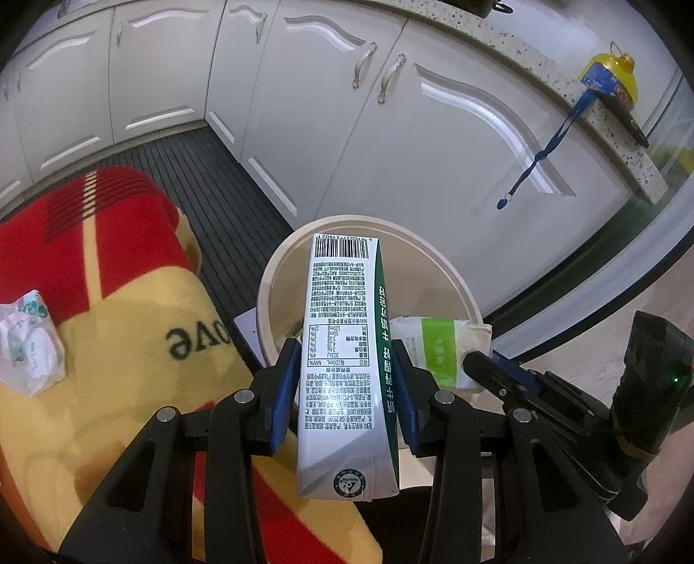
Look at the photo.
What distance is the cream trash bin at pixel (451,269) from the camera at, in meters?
Estimated at 0.335 m.
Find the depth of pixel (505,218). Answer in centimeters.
Its depth is about 34.4 cm.
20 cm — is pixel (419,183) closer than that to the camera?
No
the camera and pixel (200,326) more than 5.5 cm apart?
Yes
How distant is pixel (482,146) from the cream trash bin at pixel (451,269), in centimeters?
About 19.6 cm, straight-line.
